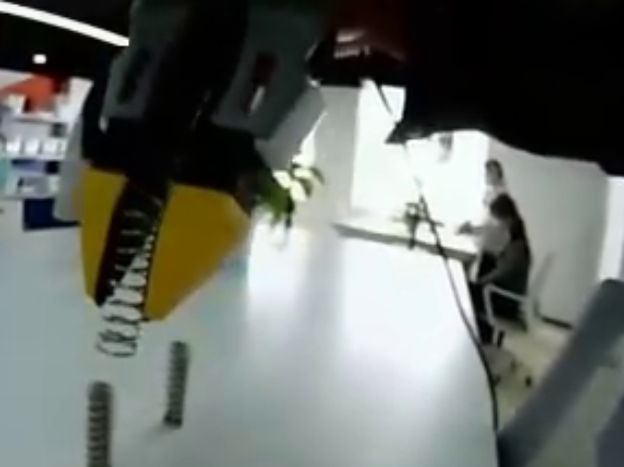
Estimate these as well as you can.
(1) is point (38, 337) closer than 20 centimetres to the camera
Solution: no
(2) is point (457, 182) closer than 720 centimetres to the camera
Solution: yes
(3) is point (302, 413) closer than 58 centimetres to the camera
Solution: yes
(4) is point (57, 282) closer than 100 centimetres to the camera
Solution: yes
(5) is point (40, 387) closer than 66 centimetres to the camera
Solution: yes
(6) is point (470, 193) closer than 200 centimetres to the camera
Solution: no
